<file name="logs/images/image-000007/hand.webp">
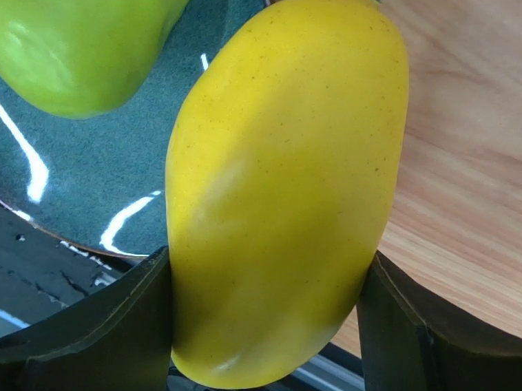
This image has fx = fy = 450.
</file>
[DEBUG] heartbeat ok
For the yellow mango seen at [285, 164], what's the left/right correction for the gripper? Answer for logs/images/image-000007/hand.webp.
0.006 meters to the right
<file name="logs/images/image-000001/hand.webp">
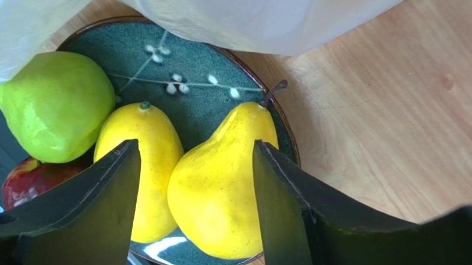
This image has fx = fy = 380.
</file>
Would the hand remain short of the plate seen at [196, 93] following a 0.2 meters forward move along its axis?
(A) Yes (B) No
(B)
